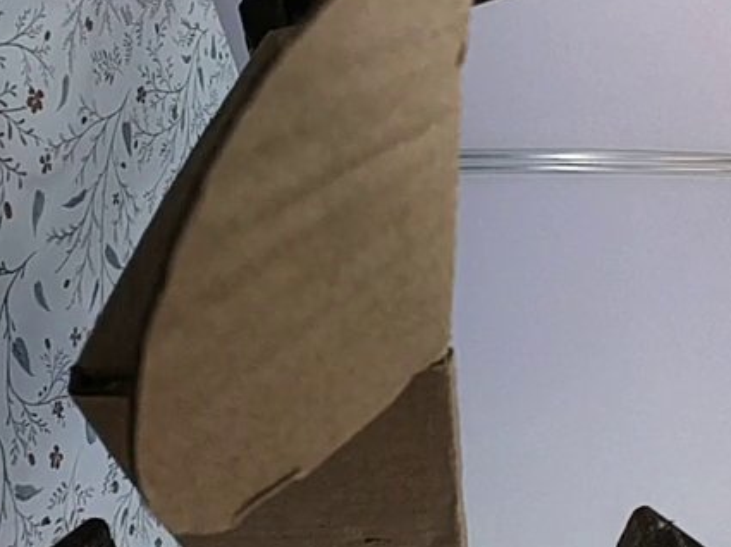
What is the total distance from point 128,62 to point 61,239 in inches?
7.42

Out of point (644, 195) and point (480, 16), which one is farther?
point (644, 195)

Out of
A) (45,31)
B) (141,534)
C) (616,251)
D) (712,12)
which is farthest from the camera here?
(616,251)

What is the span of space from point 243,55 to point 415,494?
0.81 metres

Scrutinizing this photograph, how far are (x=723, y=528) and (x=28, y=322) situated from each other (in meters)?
0.86

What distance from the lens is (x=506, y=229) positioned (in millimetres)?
938

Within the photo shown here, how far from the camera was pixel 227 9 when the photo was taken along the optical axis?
717 millimetres

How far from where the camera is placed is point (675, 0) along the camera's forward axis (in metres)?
0.67

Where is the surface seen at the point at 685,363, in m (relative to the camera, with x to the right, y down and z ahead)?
(0.483, 0.140, 0.791)

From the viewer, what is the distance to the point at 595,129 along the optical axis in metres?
0.92

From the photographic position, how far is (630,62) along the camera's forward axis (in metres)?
0.78

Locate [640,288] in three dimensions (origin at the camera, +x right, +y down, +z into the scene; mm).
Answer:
(436, 26, 861)

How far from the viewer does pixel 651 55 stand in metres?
0.76

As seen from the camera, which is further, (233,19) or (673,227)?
(673,227)

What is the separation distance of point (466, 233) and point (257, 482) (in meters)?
0.91

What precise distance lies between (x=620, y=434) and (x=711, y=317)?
254 mm

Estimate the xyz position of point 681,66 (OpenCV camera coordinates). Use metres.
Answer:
(0.486, -0.313, 0.769)

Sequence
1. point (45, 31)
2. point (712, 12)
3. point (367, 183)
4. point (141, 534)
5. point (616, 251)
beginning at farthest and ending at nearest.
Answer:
point (616, 251), point (712, 12), point (141, 534), point (45, 31), point (367, 183)

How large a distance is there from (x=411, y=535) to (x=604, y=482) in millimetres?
759

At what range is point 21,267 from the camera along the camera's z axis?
1.132 ft

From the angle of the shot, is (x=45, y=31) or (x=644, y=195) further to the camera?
(x=644, y=195)

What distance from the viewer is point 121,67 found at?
0.47m

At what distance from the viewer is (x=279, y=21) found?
0.858ft
